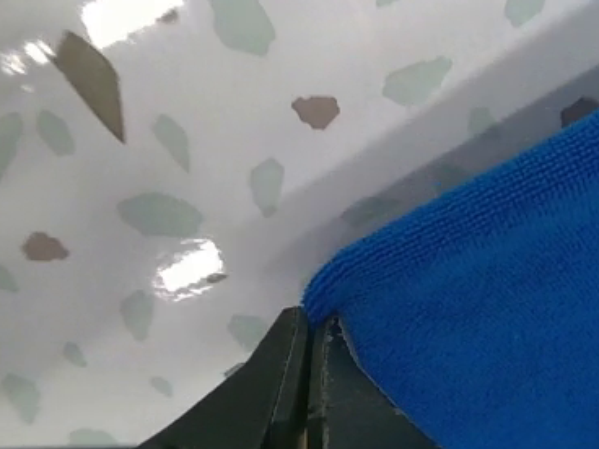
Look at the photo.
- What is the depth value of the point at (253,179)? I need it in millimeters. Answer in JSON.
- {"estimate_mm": 161}
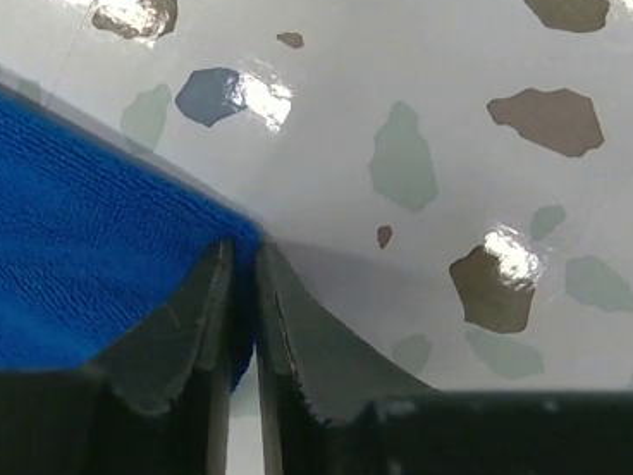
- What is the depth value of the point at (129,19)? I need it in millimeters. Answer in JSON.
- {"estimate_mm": 133}
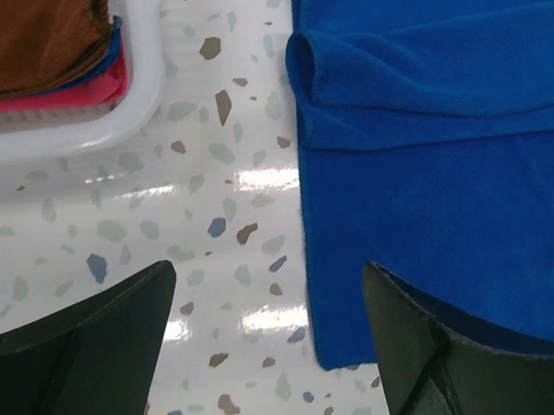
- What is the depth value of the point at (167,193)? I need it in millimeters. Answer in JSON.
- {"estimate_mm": 266}
